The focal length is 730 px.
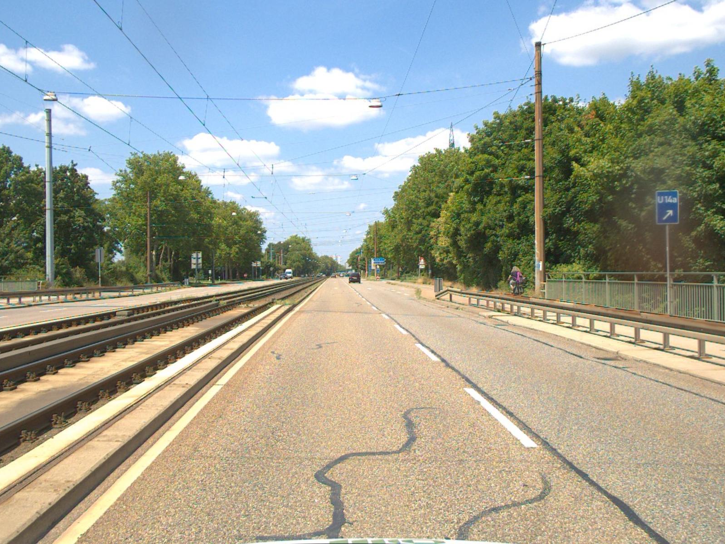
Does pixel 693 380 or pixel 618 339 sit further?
pixel 618 339

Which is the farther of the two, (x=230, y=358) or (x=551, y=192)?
(x=551, y=192)

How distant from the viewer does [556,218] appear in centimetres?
3592

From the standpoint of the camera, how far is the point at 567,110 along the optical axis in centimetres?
4355

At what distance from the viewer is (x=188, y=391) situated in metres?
8.41

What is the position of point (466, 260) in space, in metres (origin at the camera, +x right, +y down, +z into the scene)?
(8.16, -0.84, 57.43)

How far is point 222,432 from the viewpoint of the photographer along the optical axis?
679 centimetres

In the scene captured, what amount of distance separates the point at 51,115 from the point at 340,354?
152ft

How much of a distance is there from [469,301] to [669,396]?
24851 millimetres

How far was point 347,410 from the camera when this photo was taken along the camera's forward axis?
25.8 feet

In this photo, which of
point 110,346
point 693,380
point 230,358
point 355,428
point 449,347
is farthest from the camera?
point 449,347

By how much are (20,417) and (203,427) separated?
2156mm

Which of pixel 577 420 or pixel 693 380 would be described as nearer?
pixel 577 420

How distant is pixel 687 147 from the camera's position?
2285 centimetres

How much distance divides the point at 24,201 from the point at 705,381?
54220 mm

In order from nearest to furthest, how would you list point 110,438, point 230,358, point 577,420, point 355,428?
point 110,438 < point 355,428 < point 577,420 < point 230,358

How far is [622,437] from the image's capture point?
22.5 feet

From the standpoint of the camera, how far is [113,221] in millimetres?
76779

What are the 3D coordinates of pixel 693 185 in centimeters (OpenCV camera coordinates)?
(1004, -251, 2235)

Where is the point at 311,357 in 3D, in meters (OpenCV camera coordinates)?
(-0.88, 1.40, 12.55)

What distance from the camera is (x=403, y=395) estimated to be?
8909 millimetres

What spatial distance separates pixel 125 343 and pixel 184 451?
9057 millimetres

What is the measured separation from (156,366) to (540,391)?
559 cm
